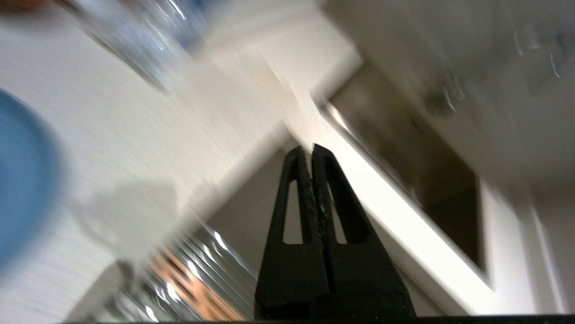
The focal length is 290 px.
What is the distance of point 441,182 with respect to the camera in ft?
2.864

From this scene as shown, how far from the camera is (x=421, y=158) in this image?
0.909 m

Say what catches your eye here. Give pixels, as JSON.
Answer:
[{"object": "sink", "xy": [404, 162]}, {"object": "plate", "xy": [22, 175]}]

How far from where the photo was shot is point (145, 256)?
0.825ft

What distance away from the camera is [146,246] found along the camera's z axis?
0.253 metres

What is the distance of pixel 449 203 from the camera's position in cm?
77.0

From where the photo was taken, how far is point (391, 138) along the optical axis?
0.915m
